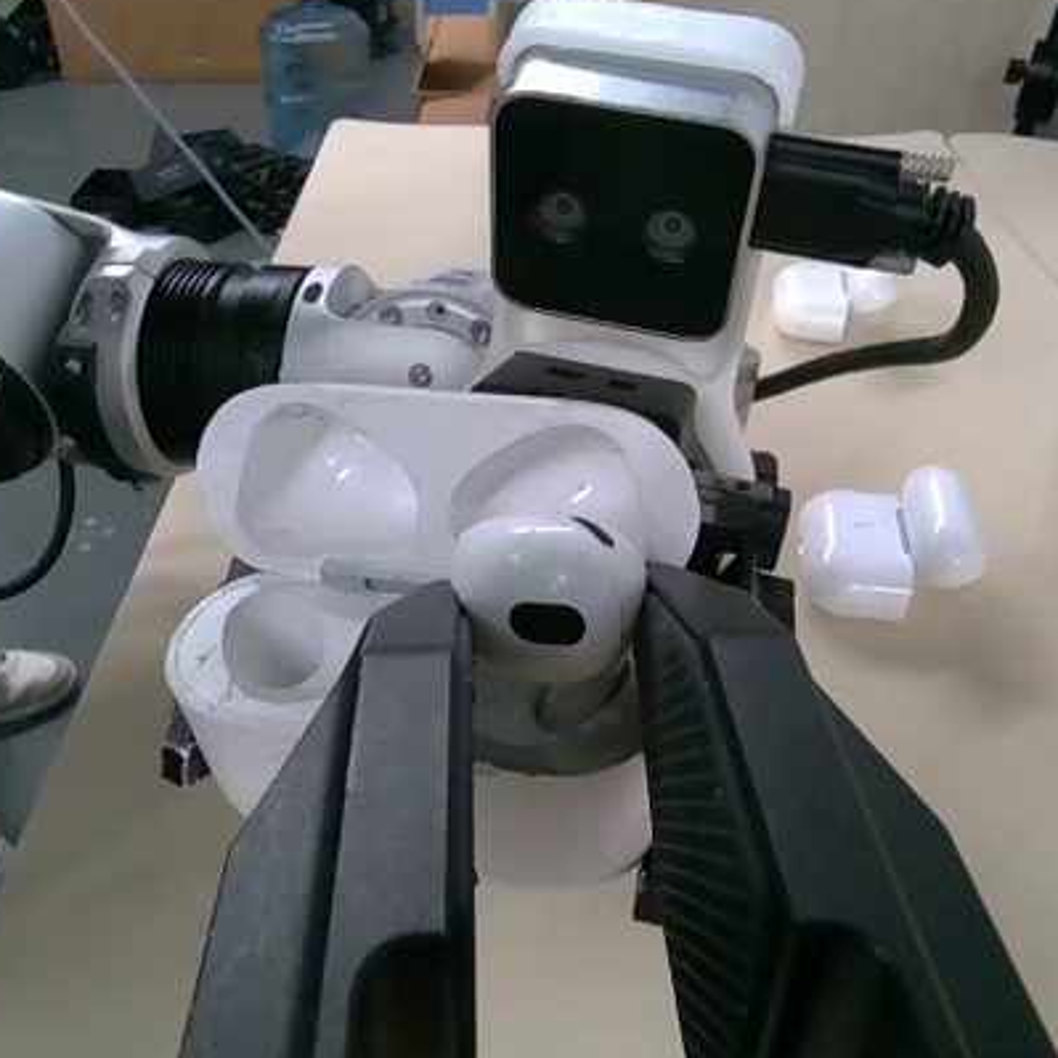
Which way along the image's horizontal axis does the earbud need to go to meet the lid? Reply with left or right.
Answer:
left
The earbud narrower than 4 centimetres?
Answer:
yes
